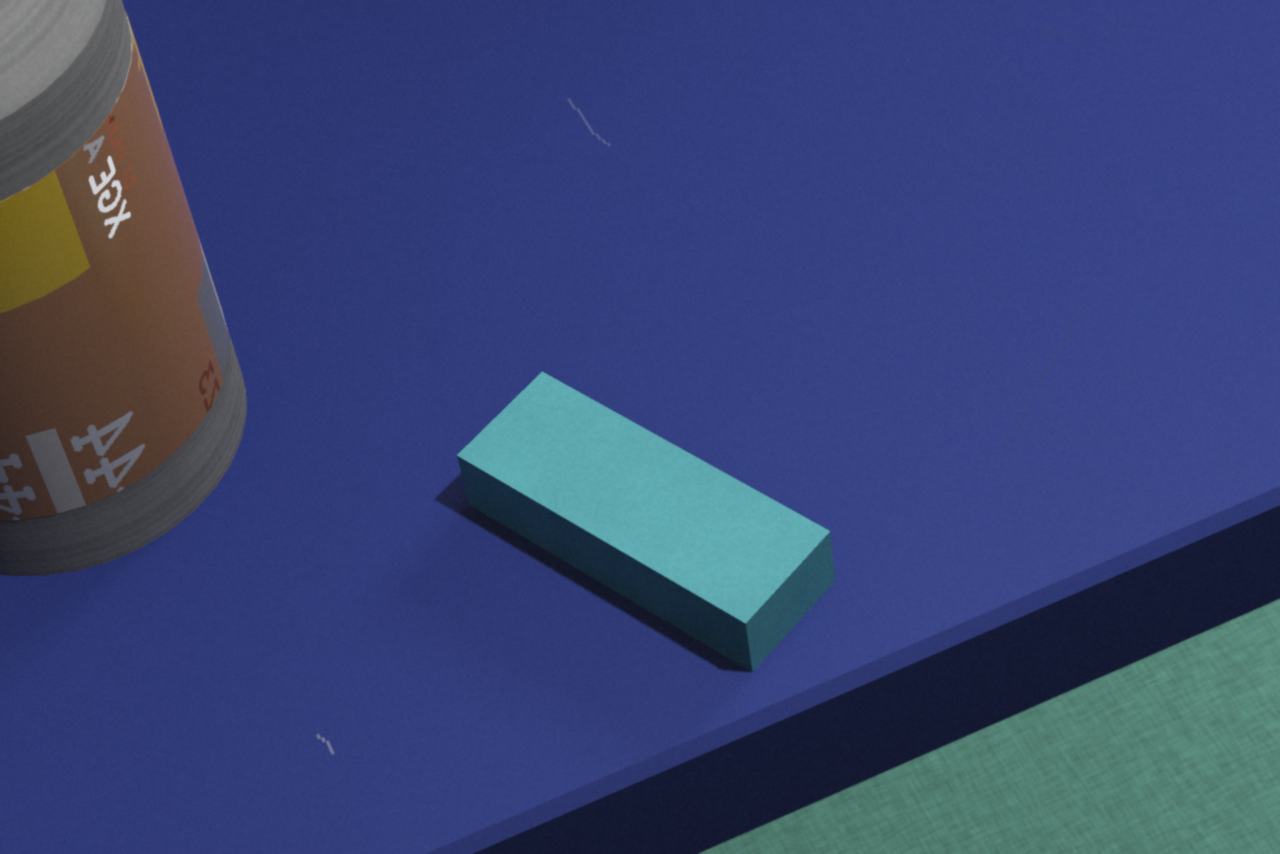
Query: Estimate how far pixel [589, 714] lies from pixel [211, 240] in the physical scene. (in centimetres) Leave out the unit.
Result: 12.9
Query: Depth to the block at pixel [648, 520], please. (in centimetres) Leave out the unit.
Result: 46.9
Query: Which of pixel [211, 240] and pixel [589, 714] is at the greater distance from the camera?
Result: pixel [211, 240]
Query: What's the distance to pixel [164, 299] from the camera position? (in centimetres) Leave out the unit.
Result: 46.9
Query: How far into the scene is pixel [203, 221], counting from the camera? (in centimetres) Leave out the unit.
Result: 54.2
